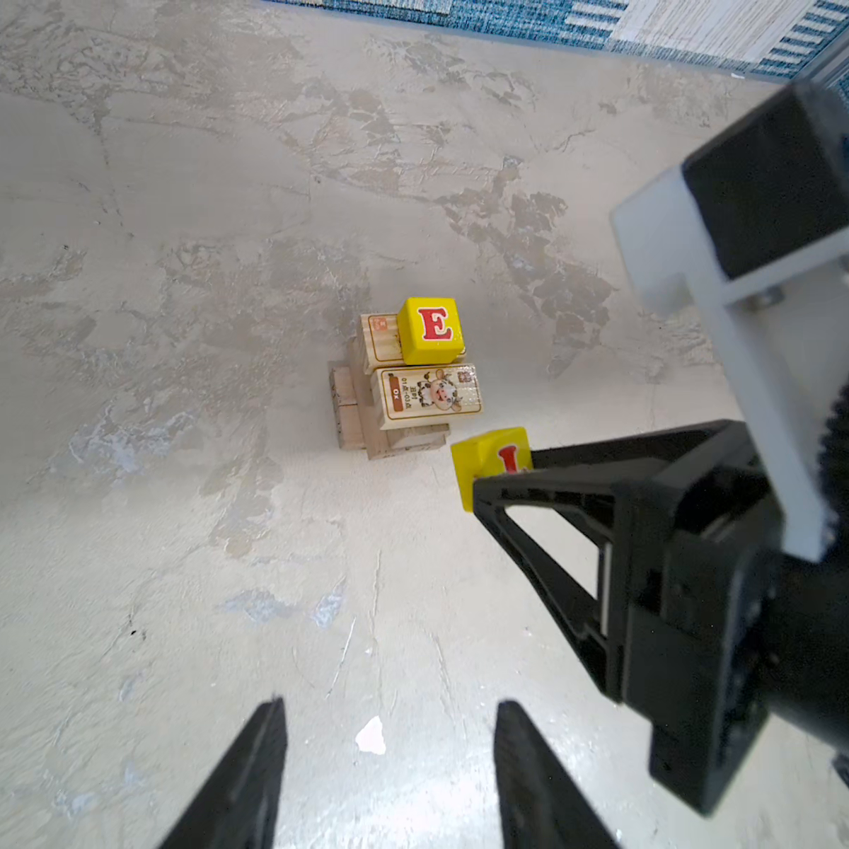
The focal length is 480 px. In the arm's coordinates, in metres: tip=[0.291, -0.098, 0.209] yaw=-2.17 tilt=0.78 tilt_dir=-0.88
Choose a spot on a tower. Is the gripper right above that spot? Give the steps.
Tower: pixel (363, 419)
Going straight down, the gripper lands at: (297, 600)
Offset right in the image ≈ 0.036 m
Offset up in the image ≈ 0.102 m
Image right, in the arm's axes = (cos(yaw), sin(yaw)) = (cos(-2.17), sin(-2.17)) = (-0.564, -0.826)
Image up, in the arm's axes = (-sin(yaw), cos(yaw)) = (0.826, -0.564)
Move = offset right * image right + offset up * image up = 0.036 * (-0.564, -0.826) + 0.102 * (0.826, -0.564) = (0.064, -0.087) m
New position = tip + move = (0.291, -0.098) + (0.064, -0.087) = (0.355, -0.185) m
Distance to move = sqrt(0.064^2 + (-0.087)^2) = 0.108 m
Lined up (within 0.02 m)? 0.108 >= 0.02, so no
